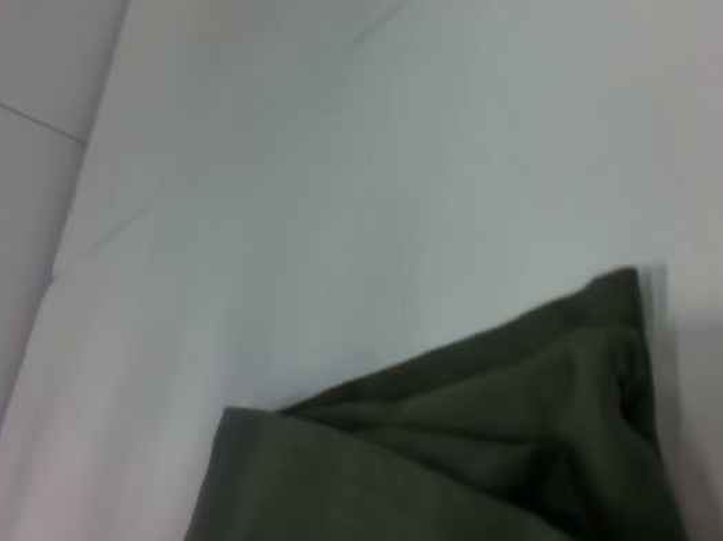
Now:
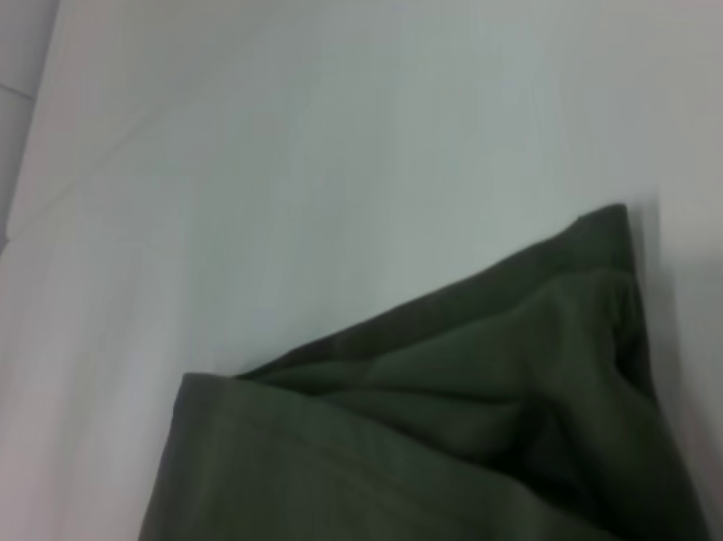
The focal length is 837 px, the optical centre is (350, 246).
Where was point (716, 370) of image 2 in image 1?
[712, 420]
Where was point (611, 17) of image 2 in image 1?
[628, 98]
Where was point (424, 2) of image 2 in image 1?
[460, 73]
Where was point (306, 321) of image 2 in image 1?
[340, 363]
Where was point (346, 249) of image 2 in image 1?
[380, 297]
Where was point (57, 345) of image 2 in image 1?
[99, 377]
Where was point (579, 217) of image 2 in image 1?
[594, 278]
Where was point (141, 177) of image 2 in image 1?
[188, 221]
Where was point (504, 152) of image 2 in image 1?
[529, 215]
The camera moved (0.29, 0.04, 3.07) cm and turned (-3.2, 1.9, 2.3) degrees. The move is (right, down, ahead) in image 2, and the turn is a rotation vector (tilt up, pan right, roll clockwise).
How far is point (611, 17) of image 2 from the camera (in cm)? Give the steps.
Match in image 1: (628, 98)
Lens distortion: small
With the camera's turn undone = (628, 98) rotated by (3.2, -1.9, -2.3) degrees = (594, 40)
Disparity in y = 40 - 17 = 23 px
Pixels from centre = 40 - 246 = -206 px
Depth = (focal length * move down - pixels from centre * move ahead) / disparity = (837 * 0.04 - (-206) * 3.07) / 23 = (33.48 - (-632.42)) / 23 = 665.9 / 23 = 29.0 cm
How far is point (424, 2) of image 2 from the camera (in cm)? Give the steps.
Match in image 1: (460, 73)
Lens distortion: small
With the camera's turn undone = (460, 73) rotated by (3.2, -1.9, -2.3) degrees = (425, 21)
Disparity in y = 21 - 2 = 19 px
Pixels from centre = 21 - 246 = -225 px
Depth = (focal length * move down - pixels from centre * move ahead) / disparity = (837 * 0.04 - (-225) * 3.07) / 19 = (33.48 - (-690.75)) / 19 = 724.23 / 19 = 38.1 cm
